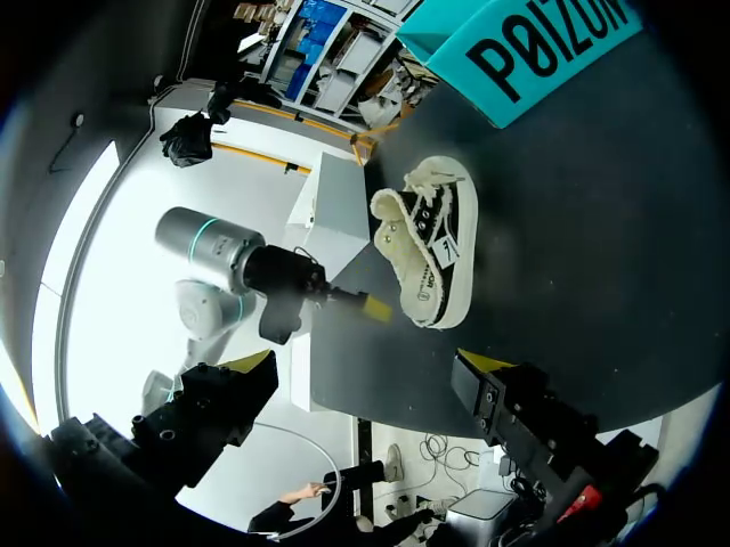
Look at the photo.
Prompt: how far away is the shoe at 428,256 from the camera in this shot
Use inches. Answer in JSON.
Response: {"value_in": 10.5}

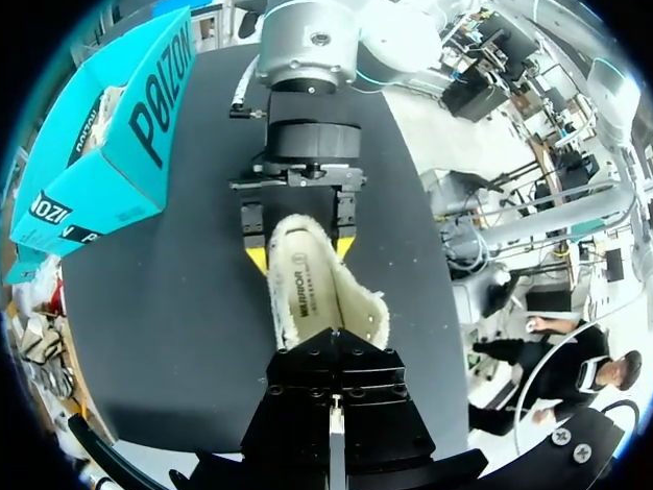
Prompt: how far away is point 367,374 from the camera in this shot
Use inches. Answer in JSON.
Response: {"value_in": 2.8}

